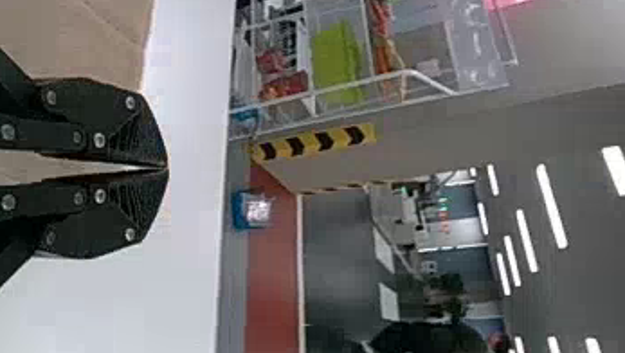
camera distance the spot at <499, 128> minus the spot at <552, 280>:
-4.13 m
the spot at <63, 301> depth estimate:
0.30 m
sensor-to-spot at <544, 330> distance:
7.53 m
